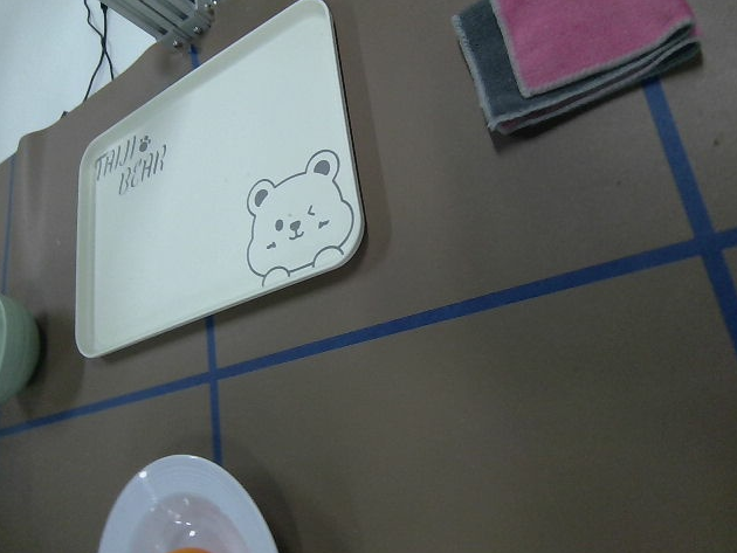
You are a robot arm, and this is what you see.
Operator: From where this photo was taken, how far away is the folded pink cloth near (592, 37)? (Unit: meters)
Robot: 0.341
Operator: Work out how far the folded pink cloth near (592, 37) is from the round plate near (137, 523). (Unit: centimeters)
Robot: 51.2
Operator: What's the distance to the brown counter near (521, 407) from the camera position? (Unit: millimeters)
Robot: 333
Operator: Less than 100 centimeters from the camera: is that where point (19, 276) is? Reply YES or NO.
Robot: YES
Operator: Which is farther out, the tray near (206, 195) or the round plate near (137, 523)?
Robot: tray
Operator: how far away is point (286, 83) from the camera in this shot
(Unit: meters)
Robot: 0.505
